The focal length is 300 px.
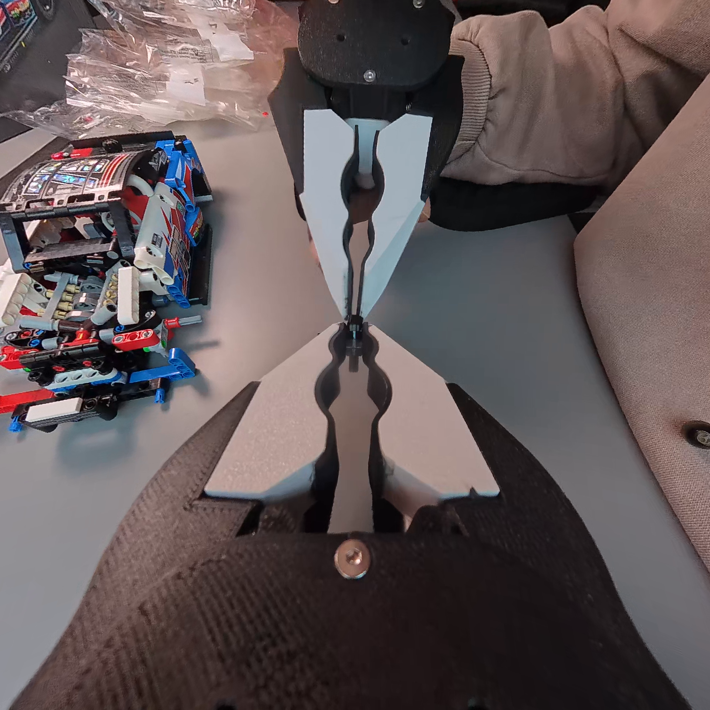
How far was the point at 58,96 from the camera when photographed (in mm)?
420

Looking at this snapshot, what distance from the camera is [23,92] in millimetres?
390

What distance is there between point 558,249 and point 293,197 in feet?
0.84

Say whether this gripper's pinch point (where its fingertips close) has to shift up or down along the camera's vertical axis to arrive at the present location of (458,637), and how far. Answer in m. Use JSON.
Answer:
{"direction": "down", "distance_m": 0.054}

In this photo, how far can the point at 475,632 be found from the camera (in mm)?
42

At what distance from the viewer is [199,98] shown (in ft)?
1.20

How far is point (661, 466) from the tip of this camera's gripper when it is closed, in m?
0.17

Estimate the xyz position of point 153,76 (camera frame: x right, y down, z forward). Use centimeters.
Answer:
(-24.5, -33.8, 36.2)

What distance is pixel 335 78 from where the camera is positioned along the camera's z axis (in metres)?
0.14

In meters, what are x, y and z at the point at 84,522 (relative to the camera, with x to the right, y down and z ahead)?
(-0.138, 0.085, 0.152)

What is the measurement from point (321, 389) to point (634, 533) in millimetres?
172

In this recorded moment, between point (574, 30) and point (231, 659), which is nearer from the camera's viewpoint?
point (231, 659)

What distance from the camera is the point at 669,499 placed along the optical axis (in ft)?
0.49

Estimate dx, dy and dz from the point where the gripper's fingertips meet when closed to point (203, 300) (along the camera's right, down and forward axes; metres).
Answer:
(-0.115, -0.027, 0.074)

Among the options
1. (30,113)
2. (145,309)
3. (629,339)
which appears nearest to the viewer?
(629,339)

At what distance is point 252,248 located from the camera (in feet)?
0.88

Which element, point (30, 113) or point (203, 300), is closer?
point (203, 300)

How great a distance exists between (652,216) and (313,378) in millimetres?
233

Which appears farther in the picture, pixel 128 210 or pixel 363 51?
pixel 128 210

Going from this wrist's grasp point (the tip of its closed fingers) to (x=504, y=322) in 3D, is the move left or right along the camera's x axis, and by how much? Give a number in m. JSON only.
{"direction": "right", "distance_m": 0.109}

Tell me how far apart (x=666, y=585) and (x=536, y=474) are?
14.1 cm

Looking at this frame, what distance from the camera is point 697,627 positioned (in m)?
0.13

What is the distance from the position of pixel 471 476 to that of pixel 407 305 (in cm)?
17.4

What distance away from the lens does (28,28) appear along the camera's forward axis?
1.234 feet

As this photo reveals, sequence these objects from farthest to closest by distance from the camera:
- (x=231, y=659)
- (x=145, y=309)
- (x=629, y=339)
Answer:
(x=145, y=309)
(x=629, y=339)
(x=231, y=659)

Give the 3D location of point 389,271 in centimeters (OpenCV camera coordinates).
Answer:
(1.8, -4.2, 15.0)

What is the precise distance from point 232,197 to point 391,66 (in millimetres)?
227
